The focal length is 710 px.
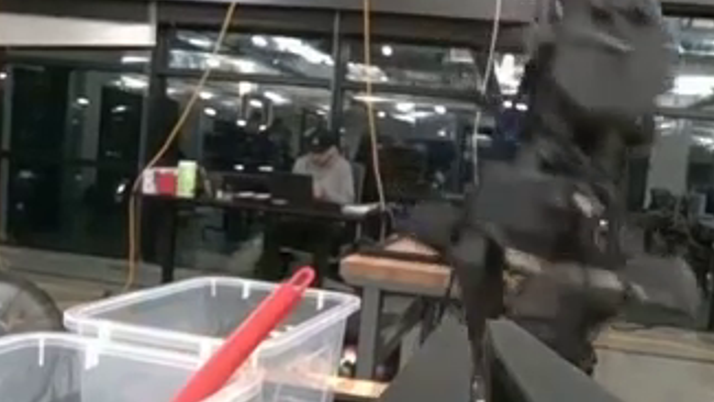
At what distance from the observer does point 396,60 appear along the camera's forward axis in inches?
196.68

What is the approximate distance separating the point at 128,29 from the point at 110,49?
19.3cm

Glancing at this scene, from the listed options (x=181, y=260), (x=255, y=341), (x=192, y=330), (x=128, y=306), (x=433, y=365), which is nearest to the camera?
(x=433, y=365)

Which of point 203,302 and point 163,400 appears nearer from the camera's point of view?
point 163,400

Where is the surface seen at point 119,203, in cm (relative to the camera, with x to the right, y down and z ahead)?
(-169.3, 2.3, 528.2)

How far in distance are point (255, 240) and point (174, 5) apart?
1.936m

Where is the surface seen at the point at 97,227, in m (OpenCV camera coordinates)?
(-1.862, 0.198, 5.316)

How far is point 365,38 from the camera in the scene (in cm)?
505.2

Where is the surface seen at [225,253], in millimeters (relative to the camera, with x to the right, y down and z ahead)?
(-856, 352, 4764)

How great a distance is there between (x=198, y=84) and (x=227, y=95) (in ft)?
0.772

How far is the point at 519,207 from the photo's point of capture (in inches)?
16.40

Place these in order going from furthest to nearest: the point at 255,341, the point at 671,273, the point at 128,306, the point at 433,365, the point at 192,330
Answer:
1. the point at 192,330
2. the point at 128,306
3. the point at 255,341
4. the point at 671,273
5. the point at 433,365

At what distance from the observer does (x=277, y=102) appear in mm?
5127

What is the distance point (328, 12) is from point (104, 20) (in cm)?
167.9

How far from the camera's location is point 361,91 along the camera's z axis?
502.5cm

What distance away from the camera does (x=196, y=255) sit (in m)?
4.839

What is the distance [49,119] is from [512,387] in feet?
19.028

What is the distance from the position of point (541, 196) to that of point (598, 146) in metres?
0.046

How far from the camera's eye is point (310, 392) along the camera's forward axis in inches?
25.64

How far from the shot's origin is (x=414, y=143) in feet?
16.161

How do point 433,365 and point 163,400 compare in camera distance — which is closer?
point 433,365

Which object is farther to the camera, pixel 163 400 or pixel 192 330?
pixel 192 330

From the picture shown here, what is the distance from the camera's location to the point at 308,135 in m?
5.069
